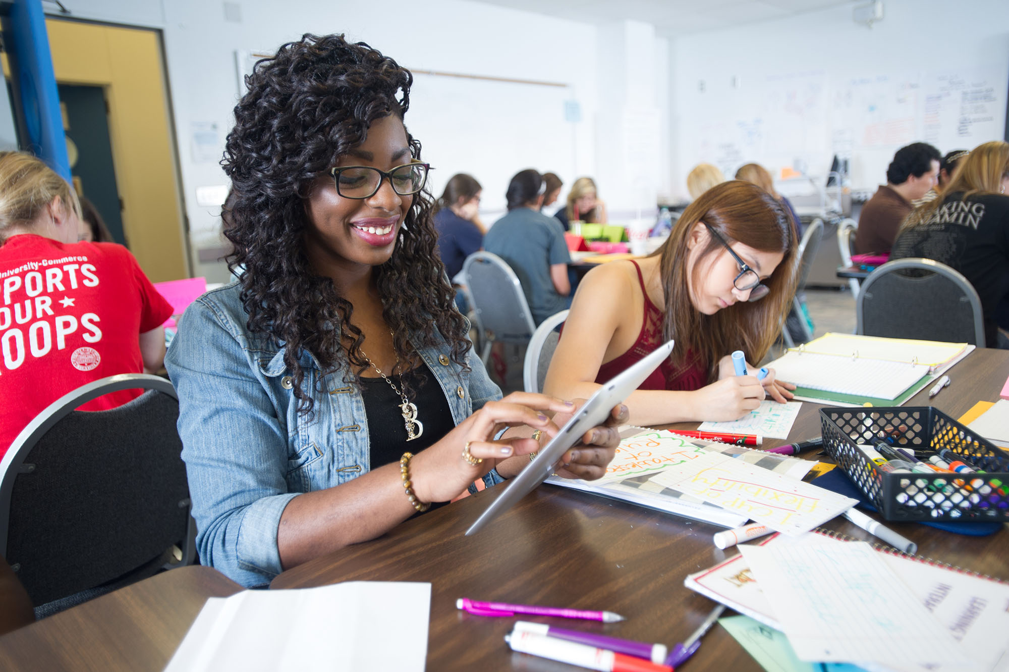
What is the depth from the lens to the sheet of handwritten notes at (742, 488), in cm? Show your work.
Edge pixels: (652, 479), (855, 502)
True size parallel to the image plane: about 25.7 cm
Size in the image = sqrt((855 - 652)^2 + (502 - 479)^2) = 204 px
Focal length: about 660 px
Distance = focal length * true size / size in the image = 660 * 25.7 / 204 = 83.1 cm
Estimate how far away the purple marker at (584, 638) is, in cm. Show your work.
Edge pixels: (514, 628), (666, 654)
True size parallel to the image plane: about 12.9 cm
Size in the image = sqrt((666 - 514)^2 + (654 - 628)^2) = 154 px
Distance = focal length * true size / size in the image = 660 * 12.9 / 154 = 55.3 cm
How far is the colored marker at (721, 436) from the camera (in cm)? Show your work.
Edge pixels: (670, 431), (761, 438)
True size parallel to the image plane: about 15.1 cm
Size in the image = sqrt((761 - 670)^2 + (438 - 431)^2) = 91 px
Distance = focal length * true size / size in the image = 660 * 15.1 / 91 = 109.5 cm
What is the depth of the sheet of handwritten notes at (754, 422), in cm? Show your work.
Edge pixels: (703, 422), (792, 426)
True size parallel to the image plane: about 15.8 cm
Size in the image = sqrt((792 - 703)^2 + (426 - 422)^2) = 89 px
Distance = focal length * true size / size in the image = 660 * 15.8 / 89 = 117.2 cm
